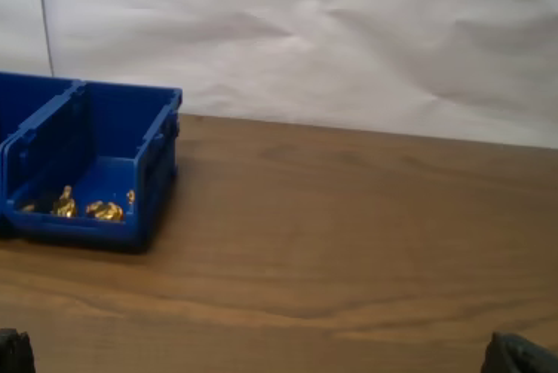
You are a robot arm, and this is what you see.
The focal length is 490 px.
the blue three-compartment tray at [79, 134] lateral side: Left
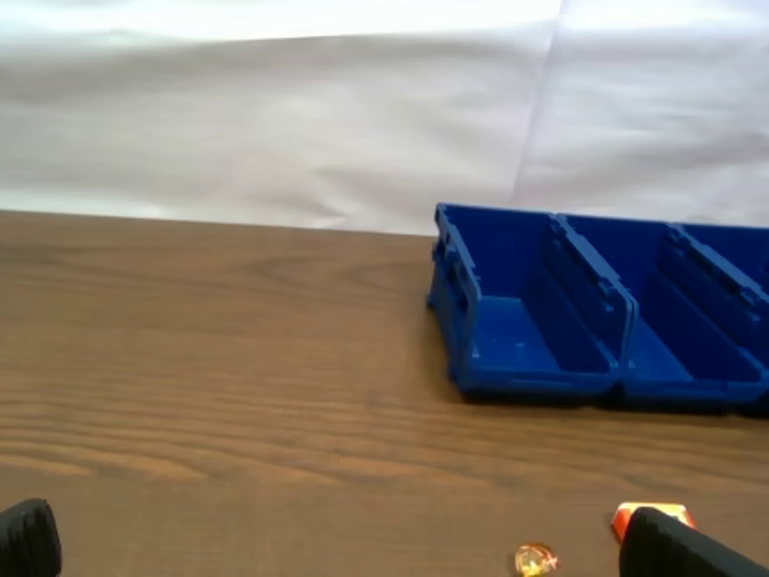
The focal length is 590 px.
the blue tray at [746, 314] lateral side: Right
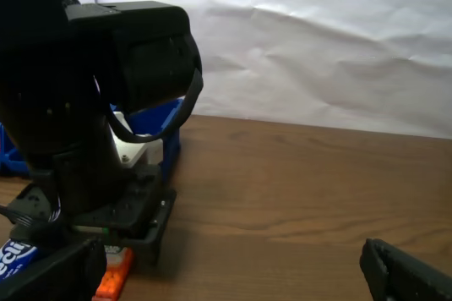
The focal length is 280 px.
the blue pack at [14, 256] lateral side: Left
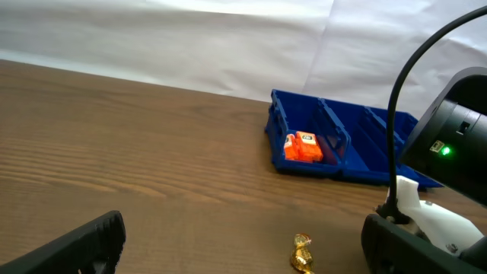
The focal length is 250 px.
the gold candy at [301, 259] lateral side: Right
